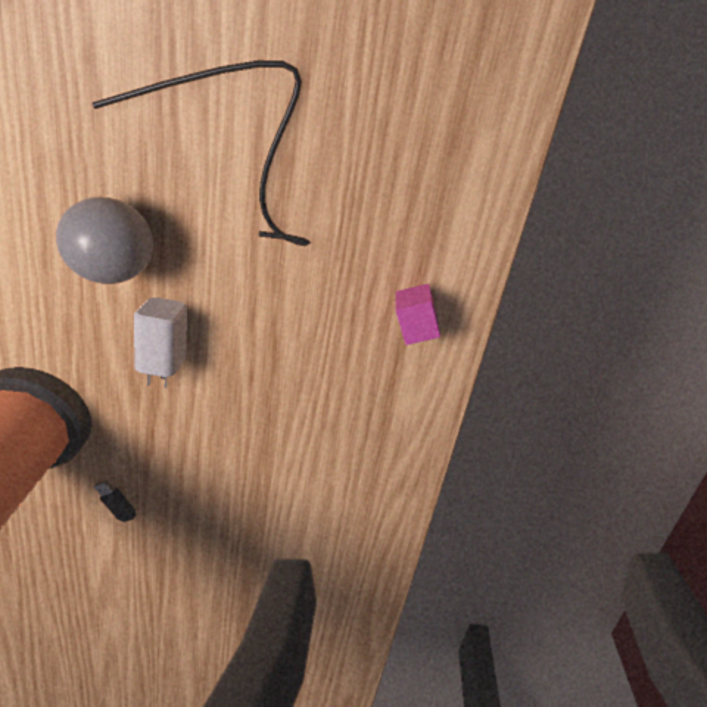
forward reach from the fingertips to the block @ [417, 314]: 28.4 centimetres.
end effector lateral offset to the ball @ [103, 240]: 20.1 centimetres to the left.
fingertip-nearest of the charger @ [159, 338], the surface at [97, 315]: The charger @ [159, 338].
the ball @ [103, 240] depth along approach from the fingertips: 26.3 centimetres.
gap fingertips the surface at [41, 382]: 44.7 centimetres.
